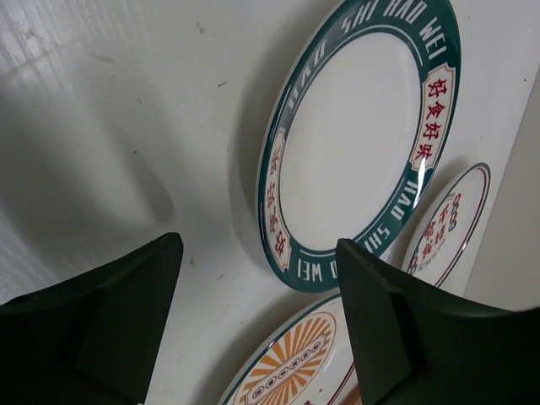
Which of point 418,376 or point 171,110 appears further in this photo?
point 171,110

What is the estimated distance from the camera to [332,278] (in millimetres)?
241

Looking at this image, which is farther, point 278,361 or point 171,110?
point 278,361

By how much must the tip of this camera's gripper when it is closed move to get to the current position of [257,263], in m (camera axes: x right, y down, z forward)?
(-0.002, 0.020, 0.059)

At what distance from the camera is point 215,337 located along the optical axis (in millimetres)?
210

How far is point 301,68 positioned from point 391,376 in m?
0.117

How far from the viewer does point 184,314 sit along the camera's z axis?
7.24 inches

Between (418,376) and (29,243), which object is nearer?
(418,376)

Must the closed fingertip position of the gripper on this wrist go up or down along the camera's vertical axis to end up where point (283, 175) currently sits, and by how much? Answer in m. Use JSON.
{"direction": "up", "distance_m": 0.033}

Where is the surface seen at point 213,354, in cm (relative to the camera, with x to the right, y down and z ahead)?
(-3.7, 9.8, 21.7)

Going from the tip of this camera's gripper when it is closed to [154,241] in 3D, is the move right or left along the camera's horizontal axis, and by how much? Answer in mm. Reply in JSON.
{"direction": "left", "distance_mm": 39}

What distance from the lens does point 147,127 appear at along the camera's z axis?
5.10 inches

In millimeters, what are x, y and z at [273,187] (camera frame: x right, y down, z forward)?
(2, -9, 172)

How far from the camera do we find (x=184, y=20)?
123 mm

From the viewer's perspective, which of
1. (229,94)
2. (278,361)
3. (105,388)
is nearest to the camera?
(105,388)

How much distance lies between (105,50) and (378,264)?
0.376 ft

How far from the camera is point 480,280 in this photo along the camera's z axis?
2.330ft

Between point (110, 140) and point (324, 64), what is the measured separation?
110 millimetres

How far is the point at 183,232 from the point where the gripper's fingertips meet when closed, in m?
0.038

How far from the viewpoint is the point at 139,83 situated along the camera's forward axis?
121 mm

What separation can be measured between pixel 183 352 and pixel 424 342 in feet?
0.546

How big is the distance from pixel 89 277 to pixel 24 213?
4.3 centimetres

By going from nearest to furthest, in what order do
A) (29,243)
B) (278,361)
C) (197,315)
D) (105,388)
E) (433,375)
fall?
(433,375), (105,388), (29,243), (197,315), (278,361)

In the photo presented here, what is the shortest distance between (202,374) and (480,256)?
666 mm

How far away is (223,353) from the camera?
223mm

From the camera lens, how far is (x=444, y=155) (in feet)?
1.132

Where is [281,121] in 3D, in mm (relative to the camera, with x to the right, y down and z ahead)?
(5, -37, 147)
